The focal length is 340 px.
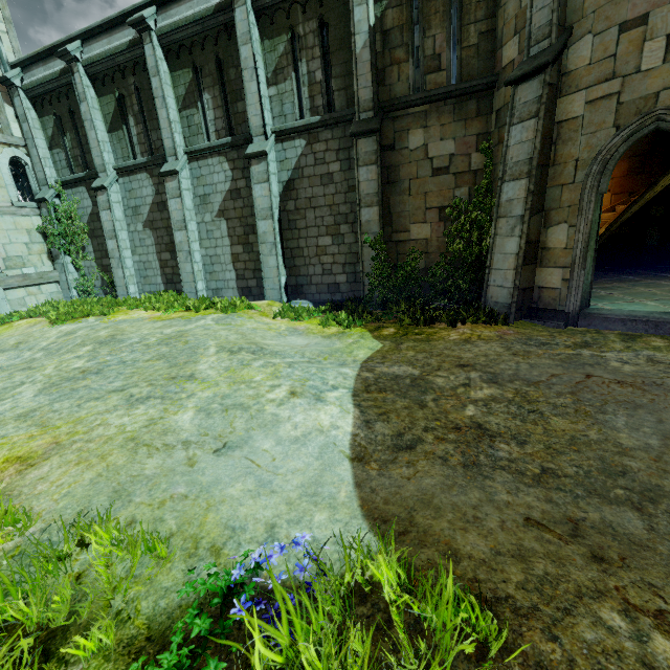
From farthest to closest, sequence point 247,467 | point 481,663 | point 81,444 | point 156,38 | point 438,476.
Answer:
point 156,38
point 81,444
point 247,467
point 438,476
point 481,663

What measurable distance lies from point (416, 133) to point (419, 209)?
6.89 ft

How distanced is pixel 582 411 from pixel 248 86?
12282 millimetres

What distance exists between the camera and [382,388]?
4.97m

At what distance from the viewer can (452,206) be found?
31.7 feet

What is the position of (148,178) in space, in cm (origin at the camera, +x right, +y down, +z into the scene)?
(-739, -619, 1325)

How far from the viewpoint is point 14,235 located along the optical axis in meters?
14.3

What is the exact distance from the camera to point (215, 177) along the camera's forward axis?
480 inches

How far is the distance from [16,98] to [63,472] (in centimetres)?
1875

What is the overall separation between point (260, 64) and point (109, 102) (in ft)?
22.5

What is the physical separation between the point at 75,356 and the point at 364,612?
25.1 feet

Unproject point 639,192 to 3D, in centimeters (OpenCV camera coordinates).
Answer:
(1156, -543, 1273)

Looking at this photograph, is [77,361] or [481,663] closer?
[481,663]

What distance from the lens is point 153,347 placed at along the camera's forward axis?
23.4ft

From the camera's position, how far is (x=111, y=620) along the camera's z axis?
80.3 inches

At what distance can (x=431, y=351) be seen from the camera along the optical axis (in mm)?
6527

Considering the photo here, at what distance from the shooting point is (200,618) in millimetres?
2127

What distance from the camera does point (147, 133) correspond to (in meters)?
12.9

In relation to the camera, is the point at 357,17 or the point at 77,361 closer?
the point at 77,361

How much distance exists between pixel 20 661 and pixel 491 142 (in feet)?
38.1

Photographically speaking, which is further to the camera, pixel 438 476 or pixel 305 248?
pixel 305 248

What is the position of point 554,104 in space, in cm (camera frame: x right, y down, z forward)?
(466, -491, 712)

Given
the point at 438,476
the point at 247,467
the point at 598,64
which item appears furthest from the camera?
the point at 598,64
